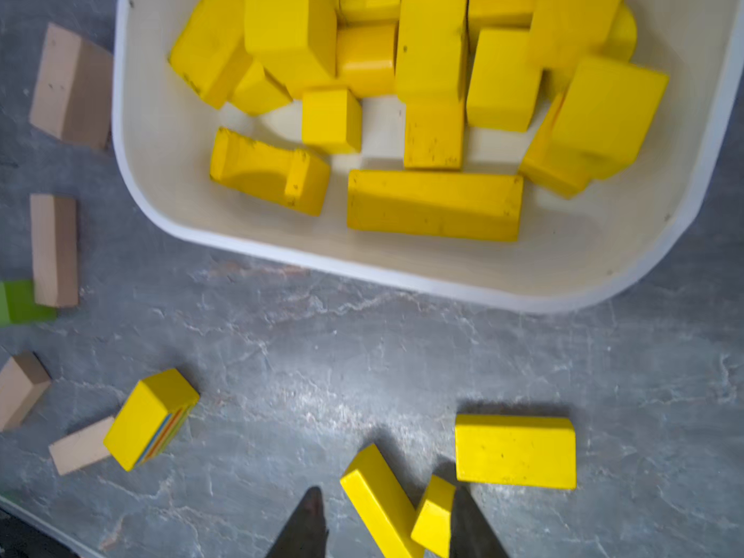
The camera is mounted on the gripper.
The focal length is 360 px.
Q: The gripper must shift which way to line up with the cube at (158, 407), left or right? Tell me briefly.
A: left
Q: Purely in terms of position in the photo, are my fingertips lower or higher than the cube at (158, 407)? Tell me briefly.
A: The fingertips are lower in the photo.
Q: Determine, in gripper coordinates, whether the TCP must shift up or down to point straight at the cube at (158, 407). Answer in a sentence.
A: Move the gripper down.
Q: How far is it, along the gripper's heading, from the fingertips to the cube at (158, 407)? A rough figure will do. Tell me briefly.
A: The cube at (158, 407): 11 cm.
